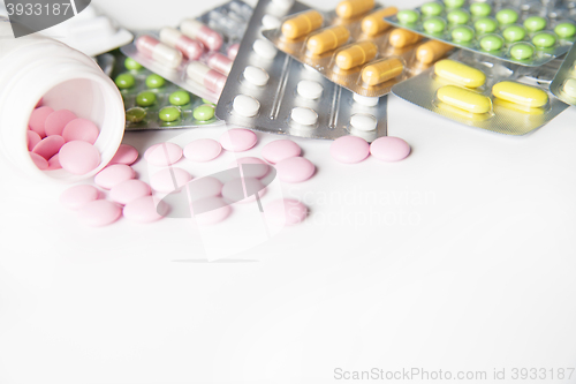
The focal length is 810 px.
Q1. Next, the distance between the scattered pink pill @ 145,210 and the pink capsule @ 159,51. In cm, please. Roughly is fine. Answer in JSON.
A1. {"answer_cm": 7}

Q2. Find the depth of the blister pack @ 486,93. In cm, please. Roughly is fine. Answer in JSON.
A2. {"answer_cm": 26}

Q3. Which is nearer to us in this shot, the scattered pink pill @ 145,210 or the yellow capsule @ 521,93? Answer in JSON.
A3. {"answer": "scattered pink pill"}

